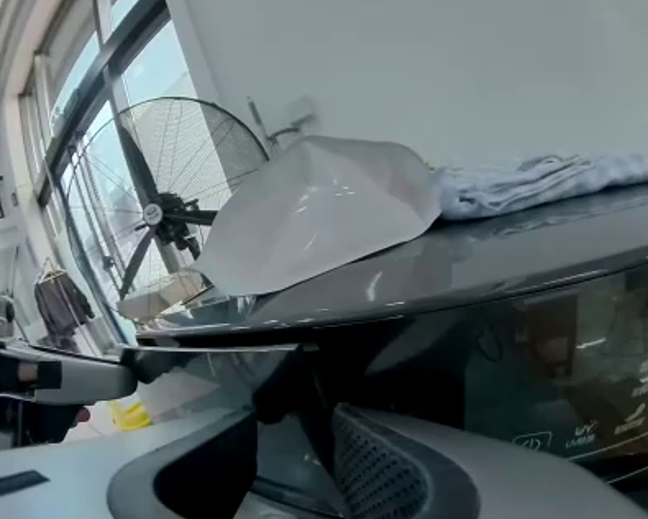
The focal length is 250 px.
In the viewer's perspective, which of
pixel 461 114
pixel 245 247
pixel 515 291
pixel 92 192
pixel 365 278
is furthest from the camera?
pixel 92 192

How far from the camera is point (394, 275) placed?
11.9cm

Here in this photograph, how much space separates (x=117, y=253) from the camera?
174.2 centimetres

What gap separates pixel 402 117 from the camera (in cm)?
70.1

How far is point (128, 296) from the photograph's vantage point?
909 millimetres

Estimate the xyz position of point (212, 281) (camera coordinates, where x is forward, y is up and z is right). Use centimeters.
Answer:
(14.3, -1.3, -6.9)

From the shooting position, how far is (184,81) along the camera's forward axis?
1.166 metres

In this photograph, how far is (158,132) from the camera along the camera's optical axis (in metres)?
0.691

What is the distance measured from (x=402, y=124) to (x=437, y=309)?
78.4 cm

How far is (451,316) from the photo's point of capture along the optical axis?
0.080 meters

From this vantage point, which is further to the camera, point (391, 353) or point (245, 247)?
point (245, 247)

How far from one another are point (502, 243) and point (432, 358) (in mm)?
69

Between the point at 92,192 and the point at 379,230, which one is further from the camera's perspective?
the point at 92,192

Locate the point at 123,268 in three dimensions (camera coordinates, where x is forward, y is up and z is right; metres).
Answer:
(1.767, -0.046, -1.727)

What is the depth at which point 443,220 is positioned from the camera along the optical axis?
0.190 metres

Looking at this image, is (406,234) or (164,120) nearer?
(406,234)

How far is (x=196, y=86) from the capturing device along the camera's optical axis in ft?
2.736

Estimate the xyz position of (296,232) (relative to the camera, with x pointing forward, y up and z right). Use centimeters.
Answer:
(15.9, 1.8, -1.8)

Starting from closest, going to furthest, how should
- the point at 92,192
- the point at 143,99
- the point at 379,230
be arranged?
the point at 379,230 < the point at 143,99 < the point at 92,192

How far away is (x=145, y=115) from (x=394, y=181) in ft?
2.934

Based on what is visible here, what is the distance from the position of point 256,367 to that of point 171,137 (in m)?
0.905

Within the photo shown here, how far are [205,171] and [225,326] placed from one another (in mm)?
795

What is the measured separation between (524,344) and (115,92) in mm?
2272
